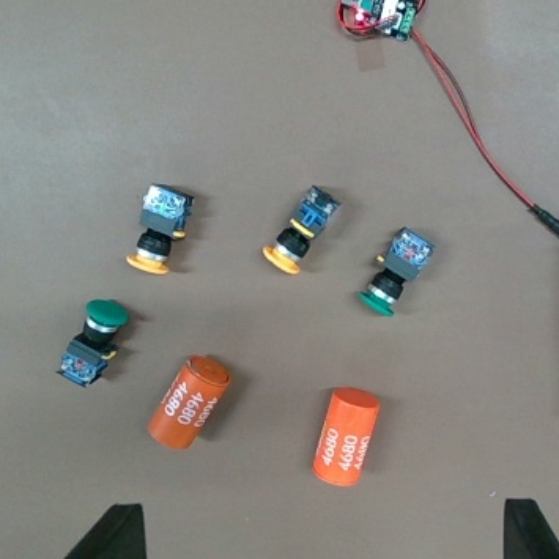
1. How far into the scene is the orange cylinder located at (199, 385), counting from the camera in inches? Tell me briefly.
About 22 inches.
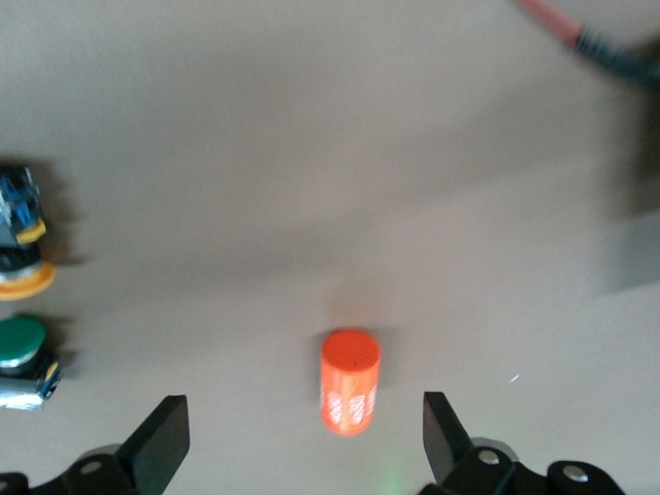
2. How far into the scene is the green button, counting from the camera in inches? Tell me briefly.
About 12 inches.
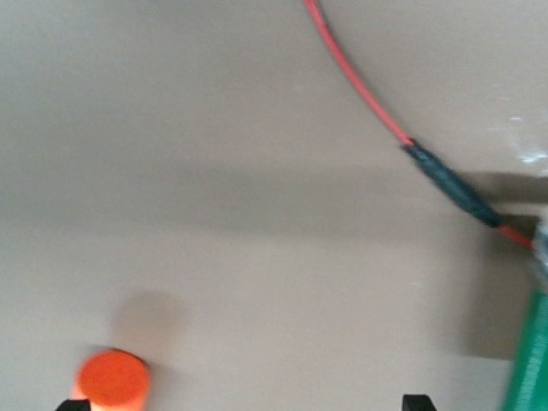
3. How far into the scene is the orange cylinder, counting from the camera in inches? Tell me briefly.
About 13 inches.
